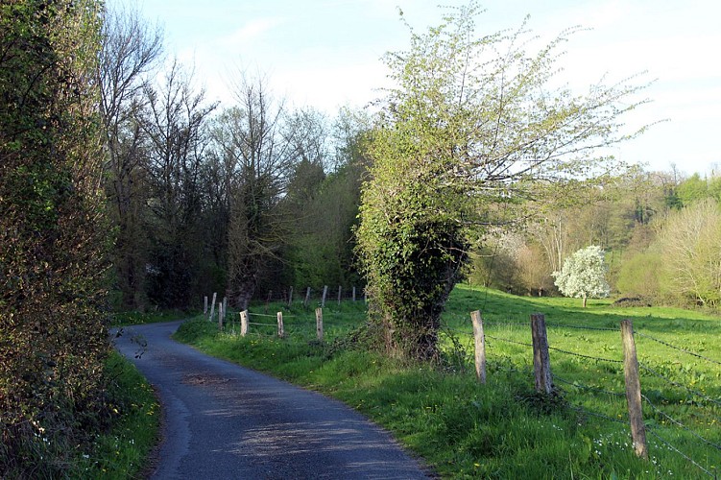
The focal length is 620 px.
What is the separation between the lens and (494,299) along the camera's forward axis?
161 feet

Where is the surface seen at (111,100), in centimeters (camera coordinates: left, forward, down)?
(1339, 3362, -752)

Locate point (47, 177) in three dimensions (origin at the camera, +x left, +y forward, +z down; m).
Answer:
(3.09, 6.16, -0.62)

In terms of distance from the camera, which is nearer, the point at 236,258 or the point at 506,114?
the point at 506,114

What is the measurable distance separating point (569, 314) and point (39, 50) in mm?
38608

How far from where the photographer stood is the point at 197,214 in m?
42.8

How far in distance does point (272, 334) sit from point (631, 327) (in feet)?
55.1

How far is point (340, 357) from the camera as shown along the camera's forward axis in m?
13.9

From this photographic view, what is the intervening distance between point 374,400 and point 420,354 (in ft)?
8.45

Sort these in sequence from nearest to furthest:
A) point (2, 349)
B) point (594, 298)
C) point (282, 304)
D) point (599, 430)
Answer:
point (2, 349)
point (599, 430)
point (282, 304)
point (594, 298)

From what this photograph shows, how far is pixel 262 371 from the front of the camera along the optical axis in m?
16.0

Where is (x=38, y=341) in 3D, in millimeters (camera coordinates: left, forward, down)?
(3116, 6051, 981)

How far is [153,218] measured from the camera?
40.8 meters

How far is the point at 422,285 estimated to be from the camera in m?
12.9

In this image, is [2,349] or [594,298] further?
[594,298]

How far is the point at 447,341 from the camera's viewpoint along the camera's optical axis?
1673 centimetres

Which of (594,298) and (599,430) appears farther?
(594,298)

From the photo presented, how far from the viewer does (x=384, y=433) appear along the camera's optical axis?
8.71 metres

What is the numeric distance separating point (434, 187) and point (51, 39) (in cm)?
756

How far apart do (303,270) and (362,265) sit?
27.8m

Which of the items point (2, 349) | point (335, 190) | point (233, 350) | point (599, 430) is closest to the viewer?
point (2, 349)

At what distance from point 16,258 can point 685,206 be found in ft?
193

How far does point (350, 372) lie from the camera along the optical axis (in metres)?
13.0
